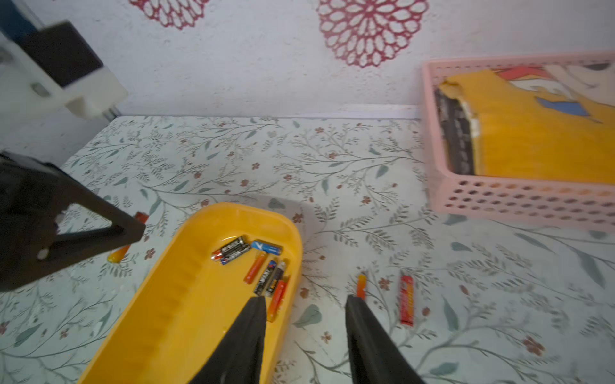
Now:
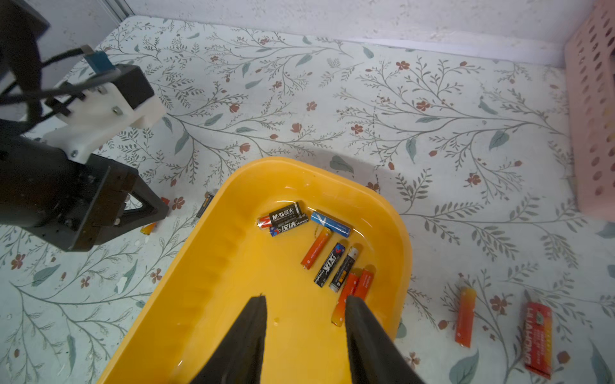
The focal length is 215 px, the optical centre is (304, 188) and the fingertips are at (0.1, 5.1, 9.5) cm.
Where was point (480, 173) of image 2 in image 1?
[370, 195]
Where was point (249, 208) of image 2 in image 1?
[204, 246]
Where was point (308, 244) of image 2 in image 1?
[250, 265]
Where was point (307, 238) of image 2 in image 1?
[249, 261]
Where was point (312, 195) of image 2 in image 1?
[251, 228]
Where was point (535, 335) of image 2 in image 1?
[403, 298]
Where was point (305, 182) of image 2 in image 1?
[245, 220]
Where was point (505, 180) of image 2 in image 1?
[386, 197]
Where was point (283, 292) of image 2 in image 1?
[230, 305]
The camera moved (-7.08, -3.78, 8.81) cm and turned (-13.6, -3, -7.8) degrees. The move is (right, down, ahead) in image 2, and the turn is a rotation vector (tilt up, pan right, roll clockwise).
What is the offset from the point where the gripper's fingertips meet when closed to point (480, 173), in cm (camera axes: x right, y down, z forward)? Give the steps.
In image 1: (370, 195)
Lens distortion: small
With the camera's turn undone = (370, 195) rotated by (13.6, 3, 7.8) degrees = (386, 153)
Shift in x = 386 - 480 = -94 px
Pixels from centre = 386 - 304 = 82 px
Depth = (focal length × move right - pixels from centre × move ahead) / shift = (215 × (-7.08) - 82 × 8.81) / (-94) = (-1522.2 - 722.42) / (-94) = -2244.62 / (-94) = 23.9 cm
Right of the camera ≈ 19.6 cm
Down from the camera ≈ -1.5 cm
Offset = (right, down, depth) - fingertips = (19.6, -1.5, 23.9) - (0.1, 5.1, 9.5) = (19.5, -6.6, 14.4) cm
Between the fingers? no
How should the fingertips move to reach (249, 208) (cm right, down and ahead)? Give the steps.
In image 1: (204, 246)
Lens distortion: small
With the camera's turn undone = (204, 246) rotated by (13.6, 3, 7.8) degrees = (217, 181)
Shift in x = 217 - 249 = -32 px
Pixels from centre = 217 - 304 = -87 px
Depth = (focal length × move right - pixels from centre × move ahead) / shift = (215 × (-7.08) - (-87) × 8.81) / (-32) = (-1522.2 - (-766.47)) / (-32) = -755.73 / (-32) = 23.6 cm
Right of the camera ≈ -6.1 cm
Down from the camera ≈ 2.0 cm
Offset = (right, down, depth) - fingertips = (-6.1, 2.0, 23.6) - (0.1, 5.1, 9.5) = (-6.2, -3.1, 14.1) cm
Between the fingers? no
